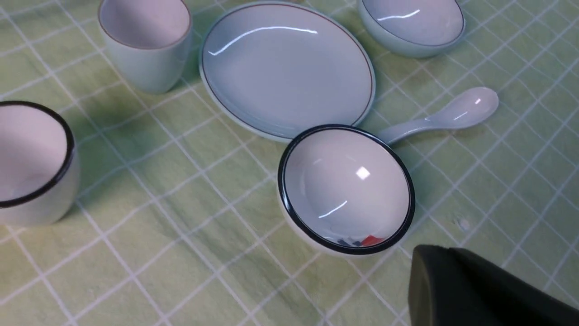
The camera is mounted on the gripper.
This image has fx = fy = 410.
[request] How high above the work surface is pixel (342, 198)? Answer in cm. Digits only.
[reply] 2.0
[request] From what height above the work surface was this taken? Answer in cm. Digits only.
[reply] 32.6
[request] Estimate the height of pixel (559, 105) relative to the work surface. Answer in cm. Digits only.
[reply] 0.0
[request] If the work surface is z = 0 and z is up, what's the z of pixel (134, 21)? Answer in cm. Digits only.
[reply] 4.9
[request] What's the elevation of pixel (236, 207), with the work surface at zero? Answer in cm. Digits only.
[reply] 0.0
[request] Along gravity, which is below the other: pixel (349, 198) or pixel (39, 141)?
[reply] pixel (349, 198)
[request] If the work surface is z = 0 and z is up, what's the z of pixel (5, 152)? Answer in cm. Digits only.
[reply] 4.6
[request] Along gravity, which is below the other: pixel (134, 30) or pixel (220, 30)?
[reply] pixel (220, 30)
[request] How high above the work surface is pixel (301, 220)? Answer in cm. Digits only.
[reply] 5.1
